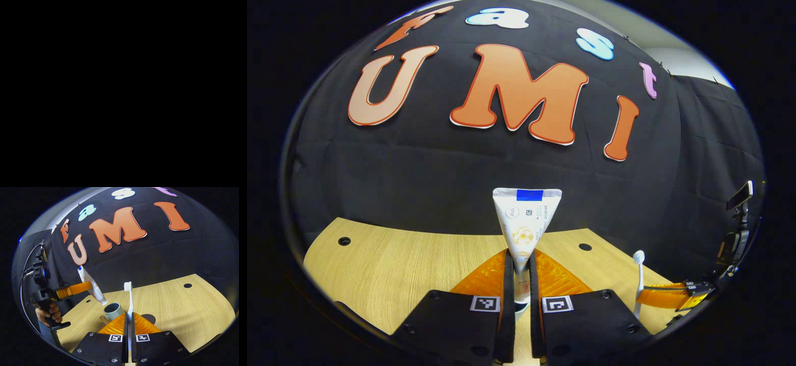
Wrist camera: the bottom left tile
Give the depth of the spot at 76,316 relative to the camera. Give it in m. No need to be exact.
Estimated at 0.44 m.
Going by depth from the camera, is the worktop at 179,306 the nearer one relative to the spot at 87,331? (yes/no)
Yes
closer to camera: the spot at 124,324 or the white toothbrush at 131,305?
The spot at 124,324 is the nearer one.
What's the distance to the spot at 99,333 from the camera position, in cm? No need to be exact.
Around 6 cm.
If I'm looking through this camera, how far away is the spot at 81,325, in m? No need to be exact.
It's roughly 0.33 m from the lens.
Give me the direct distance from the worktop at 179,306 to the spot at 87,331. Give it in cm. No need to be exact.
The distance is about 44 cm.
